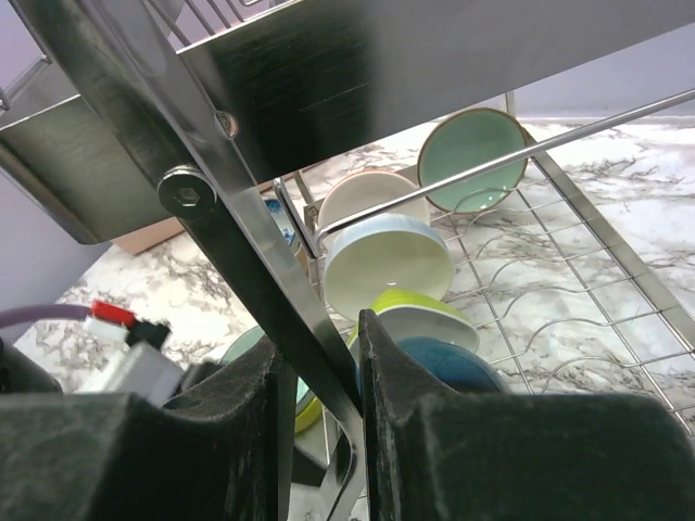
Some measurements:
distance camera to the point at (627, 54): 52 centimetres
camera-to-point at (0, 255) distance: 69 centimetres
camera range to the point at (514, 422): 3 centimetres
depth reading for the point at (307, 345): 10 centimetres
3D distance between the point at (245, 272) and the point at (307, 345): 3 centimetres
measured distance the point at (514, 422) to the point at (536, 369): 40 centimetres
depth reading for the point at (425, 379): 9 centimetres
camera depth of the point at (245, 272): 8 centimetres
